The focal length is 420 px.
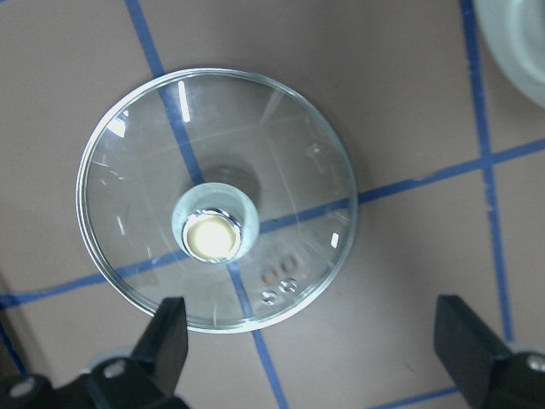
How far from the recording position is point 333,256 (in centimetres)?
37.6

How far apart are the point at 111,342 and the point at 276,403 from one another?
0.585 feet

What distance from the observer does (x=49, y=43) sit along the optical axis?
1.028 feet

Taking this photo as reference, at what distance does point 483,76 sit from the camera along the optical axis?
0.327 m

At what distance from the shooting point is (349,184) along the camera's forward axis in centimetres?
35.4

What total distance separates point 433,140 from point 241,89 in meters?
0.164

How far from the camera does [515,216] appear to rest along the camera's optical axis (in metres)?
0.367

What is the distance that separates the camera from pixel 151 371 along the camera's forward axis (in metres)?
0.109

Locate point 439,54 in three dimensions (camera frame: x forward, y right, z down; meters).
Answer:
(0.321, 0.131, -0.117)

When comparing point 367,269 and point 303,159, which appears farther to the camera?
point 367,269

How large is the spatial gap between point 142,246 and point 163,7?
0.195 meters

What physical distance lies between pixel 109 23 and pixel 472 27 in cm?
27.5

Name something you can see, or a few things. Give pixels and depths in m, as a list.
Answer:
- lid [215,198]: 0.311 m

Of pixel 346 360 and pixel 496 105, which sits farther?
pixel 346 360

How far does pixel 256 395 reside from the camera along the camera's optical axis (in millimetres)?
425

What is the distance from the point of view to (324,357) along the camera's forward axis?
0.412 m

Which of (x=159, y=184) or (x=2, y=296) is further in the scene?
(x=2, y=296)

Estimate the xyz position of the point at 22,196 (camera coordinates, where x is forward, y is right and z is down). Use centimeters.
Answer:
(35.2, -21.0, -0.7)
